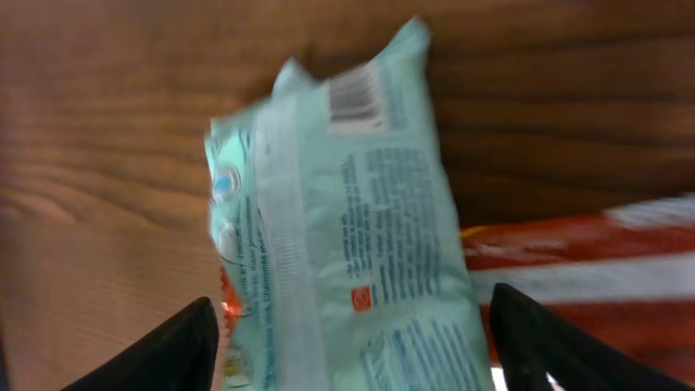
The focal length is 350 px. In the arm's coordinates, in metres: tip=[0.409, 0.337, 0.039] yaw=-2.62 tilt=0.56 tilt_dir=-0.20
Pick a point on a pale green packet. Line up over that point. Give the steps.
Pale green packet: pixel (361, 322)
Where the gripper would land: (343, 323)
Error right in the picture ≈ 0.009 m
Error up in the picture ≈ 0.006 m
Picture right, in the arm's axes = (cos(yaw), sin(yaw)) = (cos(-2.62), sin(-2.62)) = (-0.867, -0.498)
Picture up, in the arm's axes = (-sin(yaw), cos(yaw)) = (0.498, -0.867)
Move = error right * picture right + error up * picture up = 0.009 * (-0.867, -0.498) + 0.006 * (0.498, -0.867) = (-0.005, -0.010) m
New position = tip + move = (0.409, 0.337) + (-0.005, -0.010) = (0.404, 0.327) m
Distance to move = sqrt((-0.005)^2 + (-0.010)^2) = 0.011 m
Lined up to begin with (within 0.02 m)? 0.011 < 0.02, so yes
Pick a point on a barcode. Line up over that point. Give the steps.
Barcode: pixel (355, 108)
Where the gripper would land: (343, 323)
Error right in the picture ≈ 0.000 m
Error up in the picture ≈ 0.058 m
Picture right, in the arm's axes = (cos(yaw), sin(yaw)) = (cos(-2.62), sin(-2.62)) = (-0.867, -0.498)
Picture up, in the arm's axes = (-sin(yaw), cos(yaw)) = (0.498, -0.867)
Move = error right * picture right + error up * picture up = 0.000 * (-0.867, -0.498) + 0.058 * (0.498, -0.867) = (0.029, -0.050) m
New position = tip + move = (0.409, 0.337) + (0.029, -0.050) = (0.438, 0.287) m
Distance to move = sqrt(0.029^2 + (-0.050)^2) = 0.058 m
Lined up to begin with (within 0.02 m)? 0.058 >= 0.02, so no
